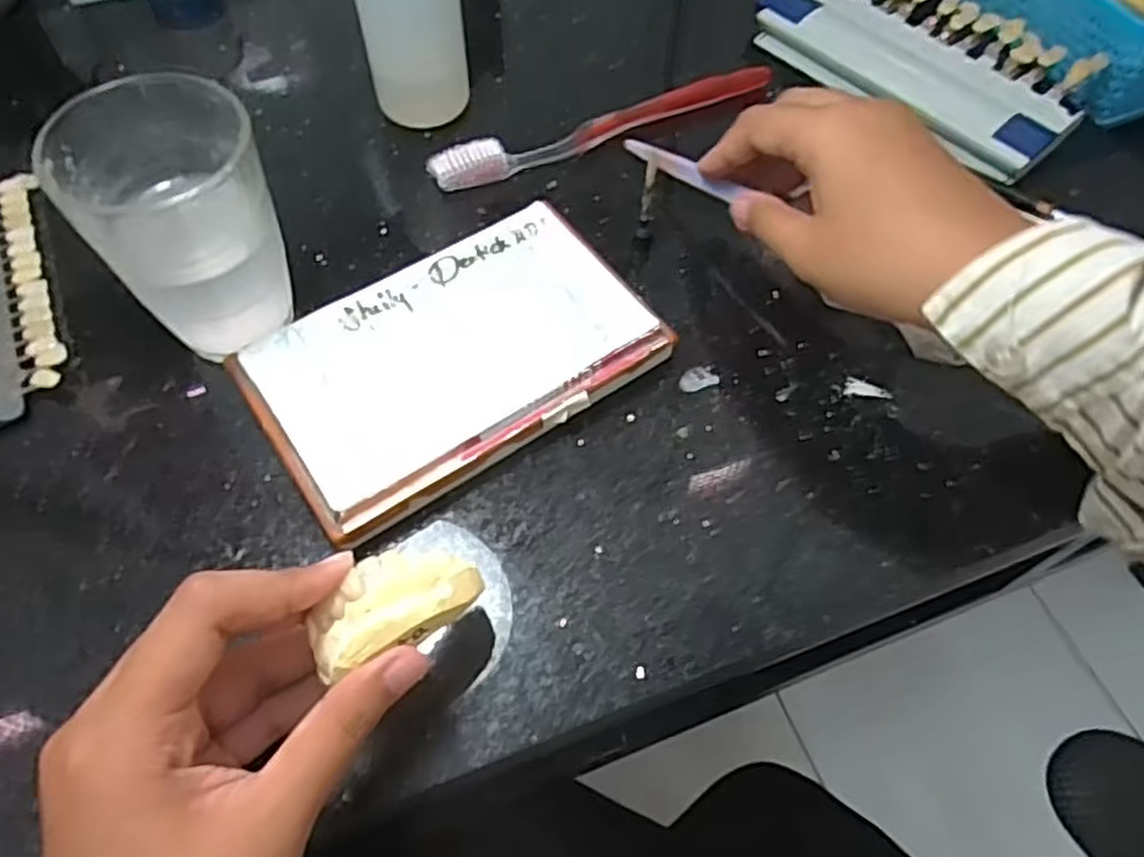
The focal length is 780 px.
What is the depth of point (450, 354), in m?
0.301
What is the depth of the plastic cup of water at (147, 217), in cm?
29.2
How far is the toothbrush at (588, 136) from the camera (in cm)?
39.7
